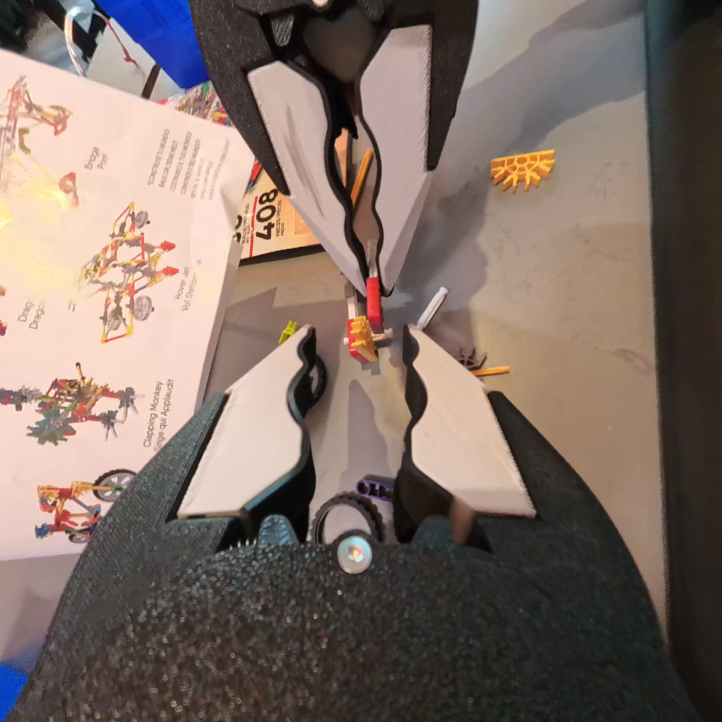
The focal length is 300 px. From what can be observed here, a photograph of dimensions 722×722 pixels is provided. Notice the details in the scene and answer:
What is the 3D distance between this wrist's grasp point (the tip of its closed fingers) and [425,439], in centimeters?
8.4

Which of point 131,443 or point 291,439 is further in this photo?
point 131,443

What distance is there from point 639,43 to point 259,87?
0.264m

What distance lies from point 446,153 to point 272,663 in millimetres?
282

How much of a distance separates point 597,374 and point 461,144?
0.186 metres

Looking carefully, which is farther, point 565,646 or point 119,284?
point 119,284

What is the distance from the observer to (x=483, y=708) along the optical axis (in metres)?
0.037

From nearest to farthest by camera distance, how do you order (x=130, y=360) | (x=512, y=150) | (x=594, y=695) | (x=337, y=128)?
(x=594, y=695) < (x=130, y=360) < (x=337, y=128) < (x=512, y=150)

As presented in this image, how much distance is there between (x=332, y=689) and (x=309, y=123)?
6.04 inches

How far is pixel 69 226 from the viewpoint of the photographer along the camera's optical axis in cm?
10.9

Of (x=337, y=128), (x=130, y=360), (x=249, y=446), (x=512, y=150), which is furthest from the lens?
(x=512, y=150)

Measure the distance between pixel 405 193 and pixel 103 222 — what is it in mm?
116

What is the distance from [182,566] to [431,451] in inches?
2.16

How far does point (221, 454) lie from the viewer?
0.073m

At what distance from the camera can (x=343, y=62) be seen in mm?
119

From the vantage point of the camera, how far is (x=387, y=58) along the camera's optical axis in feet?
0.333

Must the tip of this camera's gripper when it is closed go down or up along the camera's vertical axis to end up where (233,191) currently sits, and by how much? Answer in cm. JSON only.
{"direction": "up", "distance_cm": 5.4}

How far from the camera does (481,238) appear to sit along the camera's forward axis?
7.98 inches

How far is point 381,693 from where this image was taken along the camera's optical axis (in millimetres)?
38

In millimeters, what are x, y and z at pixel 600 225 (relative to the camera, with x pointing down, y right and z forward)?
(-81, 143, 181)

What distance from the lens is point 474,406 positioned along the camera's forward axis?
87 millimetres

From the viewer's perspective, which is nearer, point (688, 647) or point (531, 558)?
point (531, 558)

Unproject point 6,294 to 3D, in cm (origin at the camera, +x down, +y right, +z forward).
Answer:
(-2.2, -11.8, 10.1)

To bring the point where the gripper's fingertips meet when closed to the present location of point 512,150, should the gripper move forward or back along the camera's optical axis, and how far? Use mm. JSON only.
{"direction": "forward", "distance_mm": 59}

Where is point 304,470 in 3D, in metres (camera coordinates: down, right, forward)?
(0.025, -0.013, 0.070)

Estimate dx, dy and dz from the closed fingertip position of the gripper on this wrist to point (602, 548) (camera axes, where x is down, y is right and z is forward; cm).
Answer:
(5.0, 4.4, -9.6)

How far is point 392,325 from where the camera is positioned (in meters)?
0.207
